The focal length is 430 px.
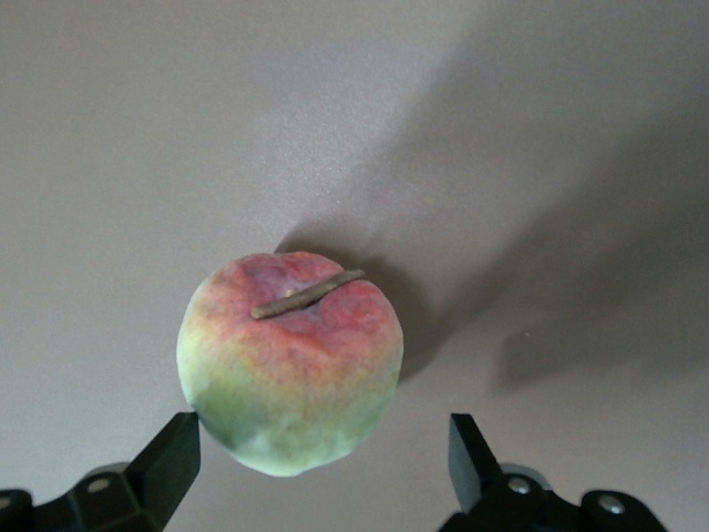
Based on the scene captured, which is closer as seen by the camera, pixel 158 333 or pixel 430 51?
pixel 430 51

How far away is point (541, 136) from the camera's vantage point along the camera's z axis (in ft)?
0.489

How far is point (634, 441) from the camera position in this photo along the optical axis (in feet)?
0.554

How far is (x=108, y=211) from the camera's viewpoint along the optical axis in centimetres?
20.2

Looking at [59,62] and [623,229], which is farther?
[59,62]

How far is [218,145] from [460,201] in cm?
10.2

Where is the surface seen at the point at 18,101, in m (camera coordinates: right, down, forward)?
(-0.158, -0.077, 0.198)

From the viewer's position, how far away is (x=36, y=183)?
0.208m

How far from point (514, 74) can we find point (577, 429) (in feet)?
0.458

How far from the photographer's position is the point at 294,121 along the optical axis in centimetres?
16.9

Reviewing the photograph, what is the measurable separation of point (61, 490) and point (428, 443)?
0.770 feet

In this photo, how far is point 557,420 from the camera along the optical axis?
175 mm

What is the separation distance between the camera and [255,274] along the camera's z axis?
0.491 ft

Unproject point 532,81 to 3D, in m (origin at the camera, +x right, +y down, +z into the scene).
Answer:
(0.060, -0.064, 0.145)

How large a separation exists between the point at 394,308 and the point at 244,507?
0.480ft

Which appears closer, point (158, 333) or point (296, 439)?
point (296, 439)

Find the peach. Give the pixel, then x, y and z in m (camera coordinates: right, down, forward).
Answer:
[291, 360], at (-0.020, 0.028, 0.131)

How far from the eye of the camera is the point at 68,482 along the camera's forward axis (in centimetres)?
26.1
